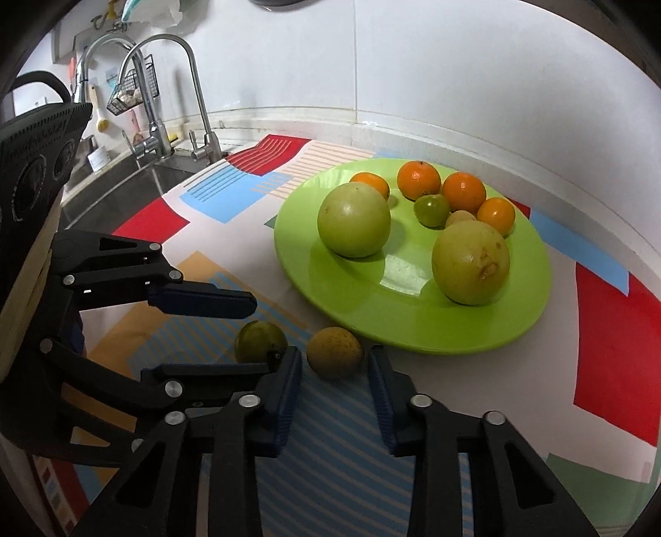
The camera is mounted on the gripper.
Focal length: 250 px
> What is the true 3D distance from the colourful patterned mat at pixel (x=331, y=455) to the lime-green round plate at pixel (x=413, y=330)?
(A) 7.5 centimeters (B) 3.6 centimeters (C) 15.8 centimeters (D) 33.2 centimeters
A
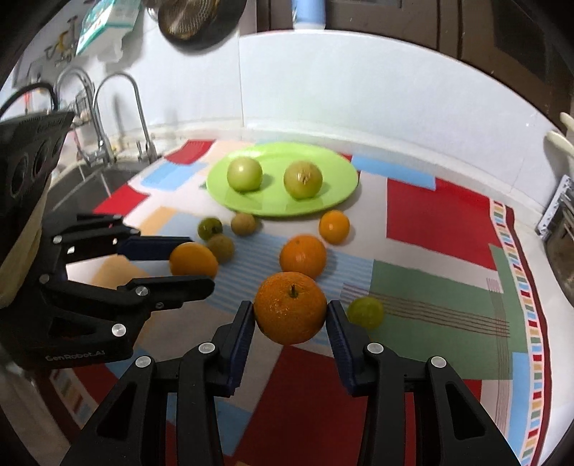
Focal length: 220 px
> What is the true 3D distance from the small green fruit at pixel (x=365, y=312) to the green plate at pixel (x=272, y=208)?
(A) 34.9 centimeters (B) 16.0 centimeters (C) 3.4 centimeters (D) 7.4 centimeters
B
